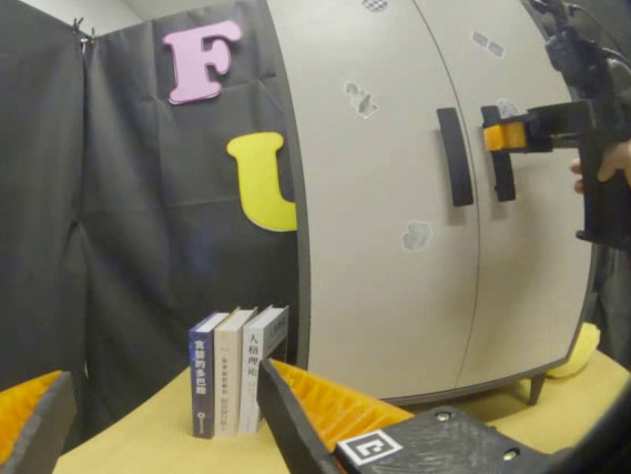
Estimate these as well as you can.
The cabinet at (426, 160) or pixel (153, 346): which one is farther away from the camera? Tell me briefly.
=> Pixel (153, 346), I'd say.
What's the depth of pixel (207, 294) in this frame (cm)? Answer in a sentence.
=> I'd estimate 110.4 cm.
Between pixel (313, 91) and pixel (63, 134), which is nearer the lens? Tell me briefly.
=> Should be pixel (313, 91).
